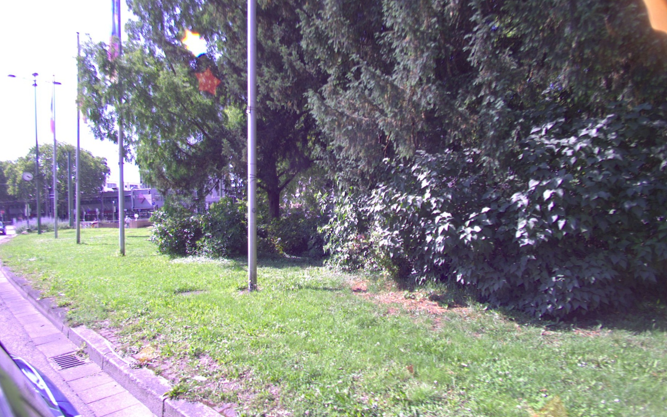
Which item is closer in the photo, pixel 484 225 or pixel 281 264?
pixel 484 225

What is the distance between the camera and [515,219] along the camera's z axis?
4.03m

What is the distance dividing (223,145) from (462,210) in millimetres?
7994

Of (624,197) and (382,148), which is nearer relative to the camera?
(624,197)

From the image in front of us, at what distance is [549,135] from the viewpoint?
4413 mm

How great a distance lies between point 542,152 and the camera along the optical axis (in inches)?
153

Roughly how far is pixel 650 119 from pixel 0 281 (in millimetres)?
13048

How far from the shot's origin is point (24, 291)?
22.6 feet

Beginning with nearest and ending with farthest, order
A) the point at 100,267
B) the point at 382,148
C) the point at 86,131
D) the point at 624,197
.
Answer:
the point at 624,197 < the point at 382,148 < the point at 100,267 < the point at 86,131

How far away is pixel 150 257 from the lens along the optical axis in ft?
38.2

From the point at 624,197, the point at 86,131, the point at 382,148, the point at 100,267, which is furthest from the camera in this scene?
the point at 86,131

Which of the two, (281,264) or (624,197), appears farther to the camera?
(281,264)

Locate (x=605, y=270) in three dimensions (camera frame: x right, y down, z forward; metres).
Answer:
(2.71, 0.61, 3.61)

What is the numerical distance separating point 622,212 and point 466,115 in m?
1.87

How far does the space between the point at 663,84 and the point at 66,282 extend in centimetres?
950

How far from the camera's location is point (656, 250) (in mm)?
3599

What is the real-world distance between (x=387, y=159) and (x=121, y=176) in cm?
1048

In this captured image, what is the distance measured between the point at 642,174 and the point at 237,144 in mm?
8942

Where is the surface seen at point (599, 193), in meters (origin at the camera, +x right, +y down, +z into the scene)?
(2.58, -0.14, 3.50)

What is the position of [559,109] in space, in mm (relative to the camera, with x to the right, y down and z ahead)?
(2584, -1103, 4123)

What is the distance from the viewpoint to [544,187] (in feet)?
12.0

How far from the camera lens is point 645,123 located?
350 cm

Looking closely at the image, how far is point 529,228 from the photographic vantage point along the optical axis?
374cm
